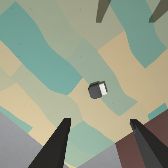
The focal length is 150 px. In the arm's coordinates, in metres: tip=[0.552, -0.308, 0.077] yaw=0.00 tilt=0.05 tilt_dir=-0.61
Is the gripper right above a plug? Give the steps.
Plug: pixel (97, 90)
Where the gripper would land: (91, 76)
Error right in the picture ≈ 0.011 m
Error up in the picture ≈ -0.030 m
Picture right, in the arm's axes = (cos(yaw), sin(yaw)) = (cos(0.00), sin(0.00)) = (1.000, 0.000)
Picture up, in the arm's axes = (-sin(yaw), cos(yaw)) = (0.000, 1.000)
Move = error right * picture right + error up * picture up = 0.011 * (1.000, 0.000) + (-0.030) * (0.000, 1.000) = (0.011, -0.030) m
New position = tip + move = (0.552, -0.308) + (0.011, -0.030) = (0.563, -0.338) m
Distance to move = sqrt(0.011^2 + (-0.030)^2) = 0.032 m
Lined up (within 0.02 m)? 0.032 >= 0.02, so no
